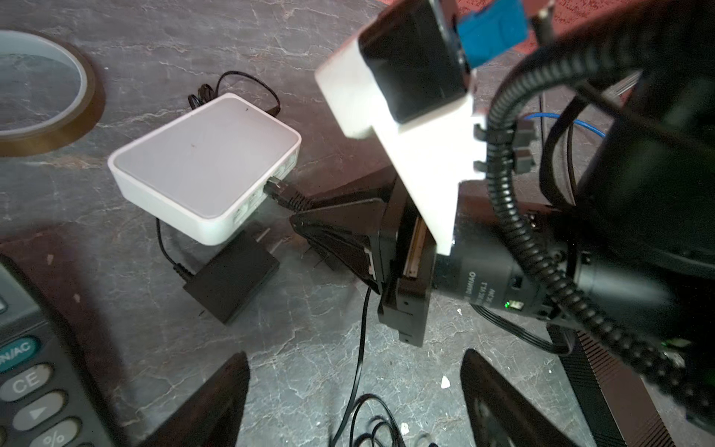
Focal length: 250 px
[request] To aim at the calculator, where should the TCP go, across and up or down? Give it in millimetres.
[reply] left by 140 mm, down by 43 mm
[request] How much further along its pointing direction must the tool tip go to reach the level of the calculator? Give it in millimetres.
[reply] approx. 13 mm
